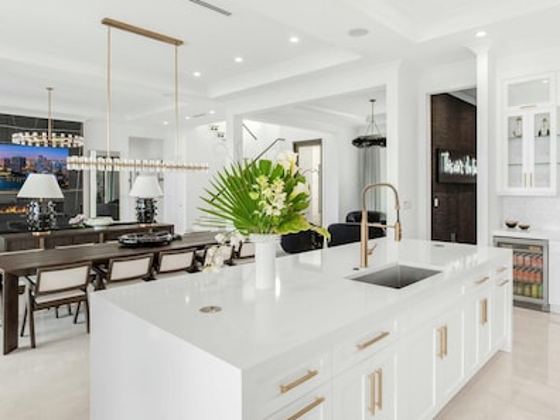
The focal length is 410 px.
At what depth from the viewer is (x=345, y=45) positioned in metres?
4.36

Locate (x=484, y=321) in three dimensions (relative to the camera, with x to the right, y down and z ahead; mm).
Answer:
(1396, 754, 2820)

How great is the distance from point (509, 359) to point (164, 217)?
9651 mm

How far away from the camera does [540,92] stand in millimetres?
4387

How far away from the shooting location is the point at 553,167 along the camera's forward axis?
171 inches

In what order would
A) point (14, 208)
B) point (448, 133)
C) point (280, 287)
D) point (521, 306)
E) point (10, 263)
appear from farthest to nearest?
1. point (14, 208)
2. point (448, 133)
3. point (521, 306)
4. point (10, 263)
5. point (280, 287)

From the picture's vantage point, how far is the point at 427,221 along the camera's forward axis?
5551 millimetres

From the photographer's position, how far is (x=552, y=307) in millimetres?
4274

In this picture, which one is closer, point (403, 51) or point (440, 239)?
point (403, 51)

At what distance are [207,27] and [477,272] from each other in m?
3.62

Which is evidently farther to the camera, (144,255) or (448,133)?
(448,133)

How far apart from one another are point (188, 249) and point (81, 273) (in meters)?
1.09

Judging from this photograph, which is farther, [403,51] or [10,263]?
[403,51]

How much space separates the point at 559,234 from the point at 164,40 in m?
4.88

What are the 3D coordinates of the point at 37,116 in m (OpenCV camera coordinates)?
(-5.15, -2.01, 8.94)

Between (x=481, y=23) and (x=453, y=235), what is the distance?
3318 millimetres

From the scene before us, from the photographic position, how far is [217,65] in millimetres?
5852

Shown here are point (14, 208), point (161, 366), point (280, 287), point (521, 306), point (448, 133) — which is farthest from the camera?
point (14, 208)

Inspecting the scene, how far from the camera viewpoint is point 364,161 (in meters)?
11.1

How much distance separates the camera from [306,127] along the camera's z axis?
9.49 metres

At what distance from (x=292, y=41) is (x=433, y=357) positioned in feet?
12.8

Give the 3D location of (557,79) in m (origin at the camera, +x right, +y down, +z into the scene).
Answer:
(2.99, -1.40, 4.24)

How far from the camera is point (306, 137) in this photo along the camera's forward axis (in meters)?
11.1
